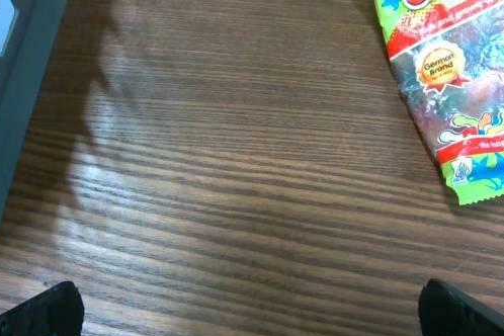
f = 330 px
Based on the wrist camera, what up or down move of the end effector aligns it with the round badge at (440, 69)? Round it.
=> 5 centimetres up
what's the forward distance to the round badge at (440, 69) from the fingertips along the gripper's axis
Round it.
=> 12 centimetres
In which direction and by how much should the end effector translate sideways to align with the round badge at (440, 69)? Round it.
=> 10 centimetres to the right
